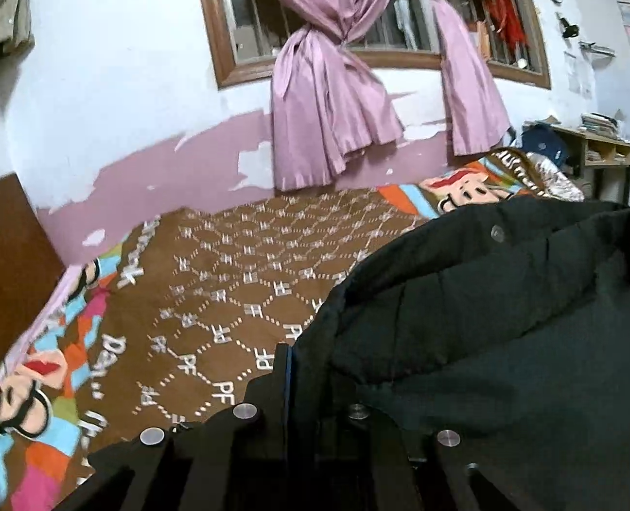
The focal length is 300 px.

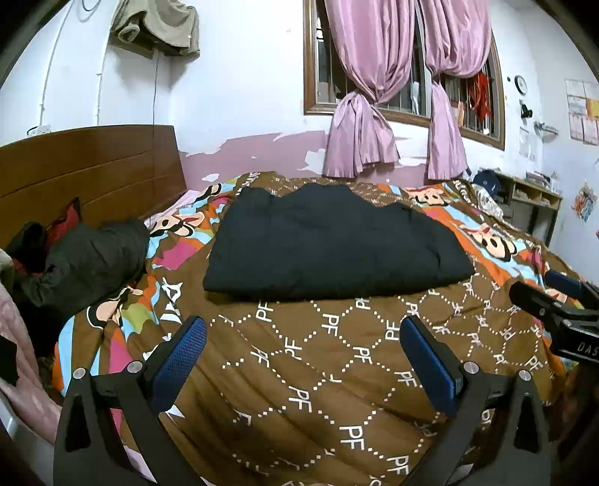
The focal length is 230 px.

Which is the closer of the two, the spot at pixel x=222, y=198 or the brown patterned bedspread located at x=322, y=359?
the brown patterned bedspread located at x=322, y=359
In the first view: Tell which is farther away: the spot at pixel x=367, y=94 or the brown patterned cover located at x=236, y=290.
the spot at pixel x=367, y=94
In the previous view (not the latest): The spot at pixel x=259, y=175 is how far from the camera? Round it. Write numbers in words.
ninety-seven centimetres
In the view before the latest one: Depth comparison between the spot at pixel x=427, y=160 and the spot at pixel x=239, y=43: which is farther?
the spot at pixel x=427, y=160
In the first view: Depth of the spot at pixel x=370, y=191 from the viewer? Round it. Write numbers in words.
eighty-six centimetres
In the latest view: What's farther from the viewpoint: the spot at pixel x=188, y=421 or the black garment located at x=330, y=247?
the black garment located at x=330, y=247
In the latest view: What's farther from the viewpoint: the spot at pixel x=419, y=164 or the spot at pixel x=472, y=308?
the spot at pixel x=419, y=164
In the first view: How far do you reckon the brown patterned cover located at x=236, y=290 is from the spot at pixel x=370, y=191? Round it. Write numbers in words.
fifty-five centimetres
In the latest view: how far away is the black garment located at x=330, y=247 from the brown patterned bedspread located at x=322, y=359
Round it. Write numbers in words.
seventeen centimetres
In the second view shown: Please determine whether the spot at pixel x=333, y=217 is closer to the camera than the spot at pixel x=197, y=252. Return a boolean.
true
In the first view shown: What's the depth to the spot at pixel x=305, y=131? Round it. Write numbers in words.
eighty-nine centimetres
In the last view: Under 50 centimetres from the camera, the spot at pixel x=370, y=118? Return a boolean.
false
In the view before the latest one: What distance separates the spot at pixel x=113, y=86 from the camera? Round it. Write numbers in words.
sixty-nine centimetres
